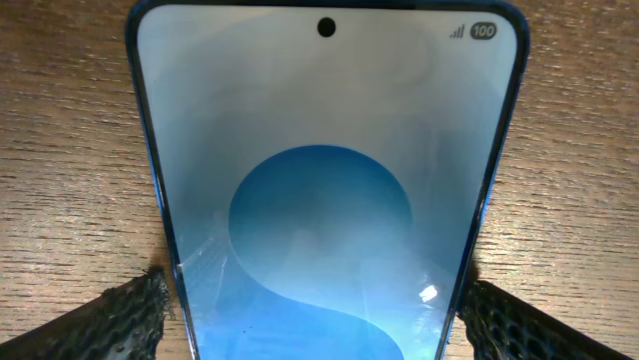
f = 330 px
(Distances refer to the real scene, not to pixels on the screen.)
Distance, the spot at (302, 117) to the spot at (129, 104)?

Around 1.6 inches, point to point.

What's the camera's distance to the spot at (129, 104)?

Estimated at 3.0 inches.

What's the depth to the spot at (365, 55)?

It's about 2.6 inches away.

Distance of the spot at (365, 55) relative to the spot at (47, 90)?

That's roughly 2.9 inches.

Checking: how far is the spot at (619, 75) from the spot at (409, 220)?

I'd say 2.2 inches.

